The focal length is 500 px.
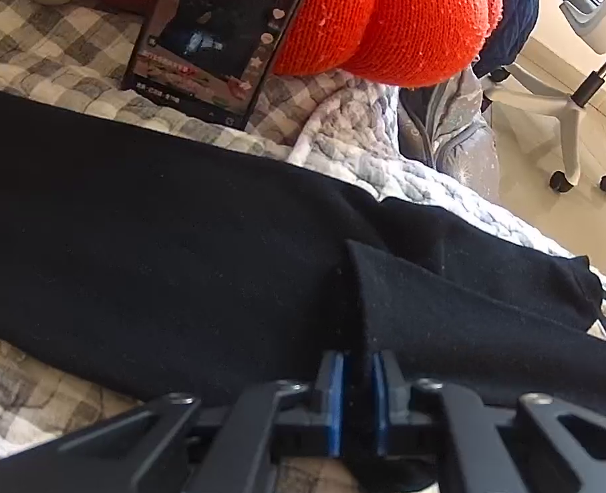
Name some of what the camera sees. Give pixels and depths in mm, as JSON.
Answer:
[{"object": "black garment", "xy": [107, 241], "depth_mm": 187}]

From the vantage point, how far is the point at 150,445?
75 mm

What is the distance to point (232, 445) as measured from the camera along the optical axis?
0.250ft

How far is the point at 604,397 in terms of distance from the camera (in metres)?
0.190

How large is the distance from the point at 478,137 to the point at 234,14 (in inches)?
22.89

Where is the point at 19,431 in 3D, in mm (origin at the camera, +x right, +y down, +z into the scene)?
(-96, 61, 140)

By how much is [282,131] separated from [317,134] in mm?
32

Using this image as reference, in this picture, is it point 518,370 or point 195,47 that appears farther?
point 195,47

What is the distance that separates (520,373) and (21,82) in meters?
0.283

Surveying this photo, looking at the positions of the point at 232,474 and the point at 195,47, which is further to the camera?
the point at 195,47

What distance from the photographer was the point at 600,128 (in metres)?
1.729

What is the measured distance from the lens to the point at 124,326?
6.58 inches

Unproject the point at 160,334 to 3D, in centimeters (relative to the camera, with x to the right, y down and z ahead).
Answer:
(-5.1, 3.1, 17.0)

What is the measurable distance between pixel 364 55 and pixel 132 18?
14.9cm

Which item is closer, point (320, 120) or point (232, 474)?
point (232, 474)

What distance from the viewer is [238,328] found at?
7.13 inches

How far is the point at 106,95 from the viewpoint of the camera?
243 mm

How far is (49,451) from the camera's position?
70mm
